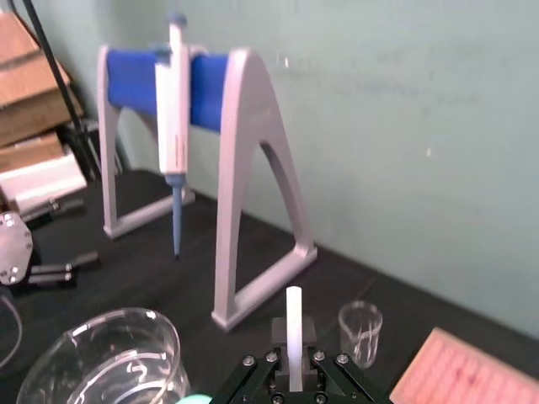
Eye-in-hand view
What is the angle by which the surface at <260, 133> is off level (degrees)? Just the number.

88

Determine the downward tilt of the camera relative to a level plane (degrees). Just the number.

31

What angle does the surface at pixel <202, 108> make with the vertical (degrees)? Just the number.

15

